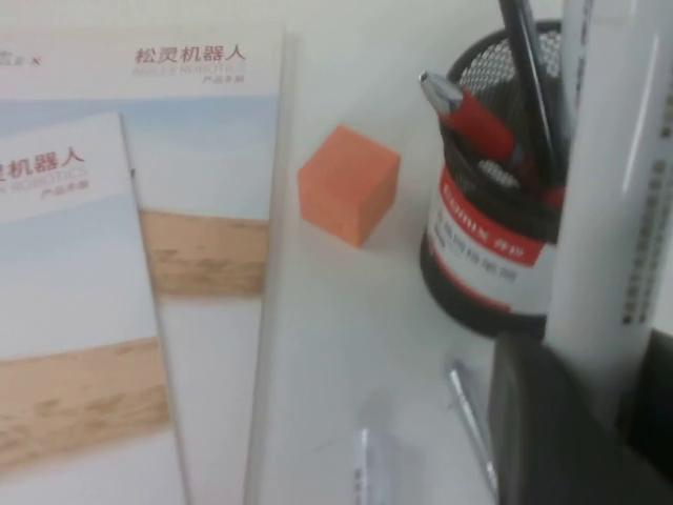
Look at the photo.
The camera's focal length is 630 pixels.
Length of the straight line joining point 144,376 and the pen at 609,210?
A: 0.065 metres
B: 0.235 metres
C: 0.124 metres
-> B
If I'm looking through this camera, how far away is the pen at 609,210?
A: 0.163 metres
B: 0.294 metres
C: 0.091 metres
-> C
How much distance lies between point 612,317 and point 658,87, point to point?
A: 0.050 metres
B: 0.034 metres
C: 0.074 metres
D: 0.023 metres
-> B
Please tell me whether point 468,161 or point 144,376 is farther from the camera.
A: point 144,376
B: point 468,161
-> A
Please tell me the depth of point 218,110 as seen from the camera.
A: 1.709 metres
B: 0.368 metres
C: 0.171 metres
D: 0.793 metres
-> B
Estimate depth: point 524,409.
A: 0.049 metres
B: 0.136 metres
C: 0.082 metres
-> C
In the actual world, point 468,161 is how far from point 66,473?
A: 0.660 metres
B: 0.445 metres
C: 0.300 metres
D: 0.202 metres
-> D
